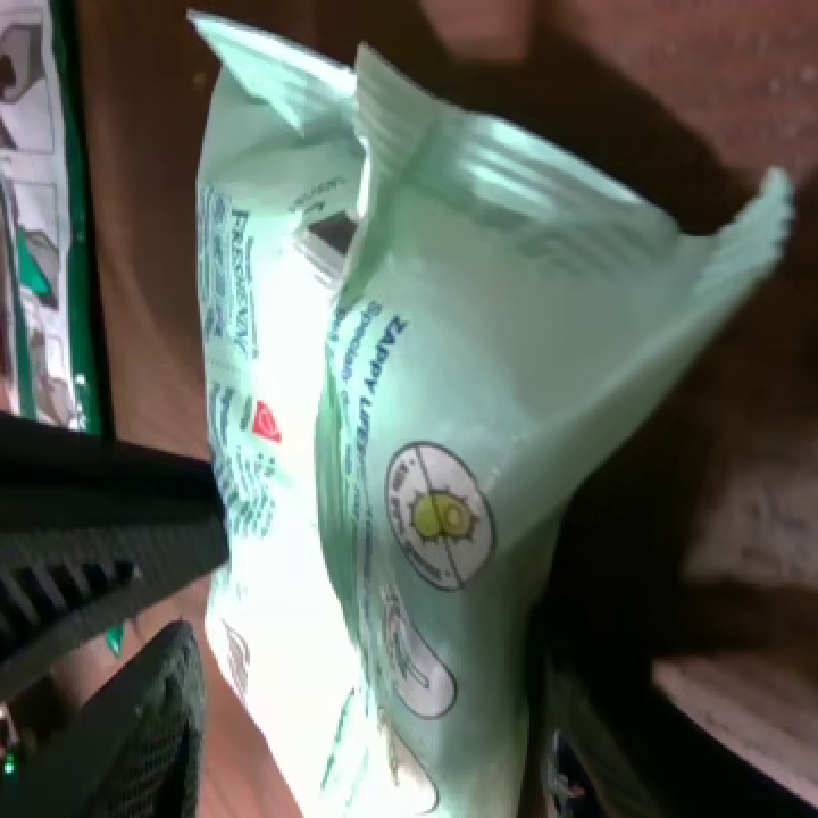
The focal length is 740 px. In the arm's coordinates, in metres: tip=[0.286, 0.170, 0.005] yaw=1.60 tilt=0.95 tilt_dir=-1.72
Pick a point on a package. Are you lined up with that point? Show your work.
Package: at (523, 305)
Where the gripper would land if it went straight down: (350, 676)
Error right in the image: about 0.022 m
Error up in the image: about 0.050 m
Image right, in the arm's axes = (cos(yaw), sin(yaw)) = (cos(1.60), sin(1.60)) = (-0.029, 1.000)
Image up, in the arm's axes = (-sin(yaw), cos(yaw)) = (-1.000, -0.029)
Move = error right * image right + error up * image up = 0.022 * (-0.029, 1.000) + 0.050 * (-1.000, -0.029) = (-0.051, 0.021) m
Target = tip + move = (0.286, 0.170) + (-0.051, 0.021) = (0.235, 0.191) m
Length of the move = sqrt((-0.051)^2 + 0.021^2) = 0.055 m
Lined up (within 0.02 m)? 0.055 >= 0.02, so no
